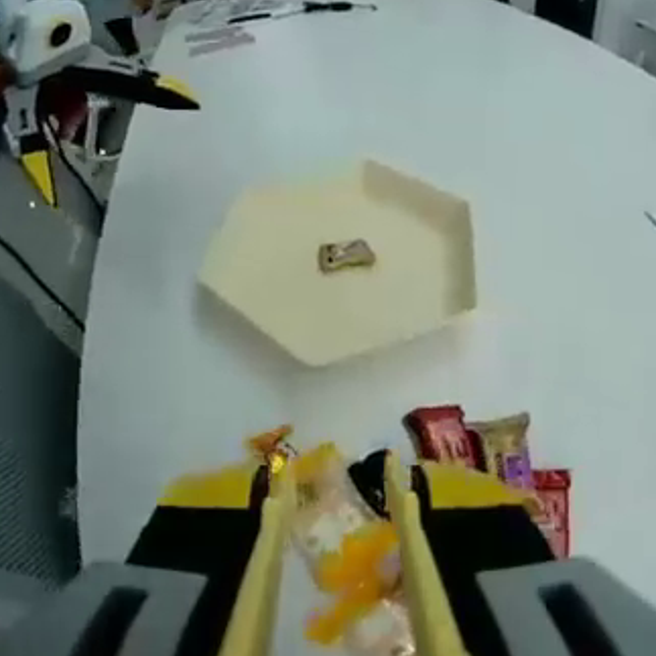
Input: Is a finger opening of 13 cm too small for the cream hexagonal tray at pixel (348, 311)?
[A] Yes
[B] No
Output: [A] Yes
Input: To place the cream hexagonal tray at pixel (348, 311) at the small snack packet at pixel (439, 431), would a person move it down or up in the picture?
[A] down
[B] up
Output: [A] down
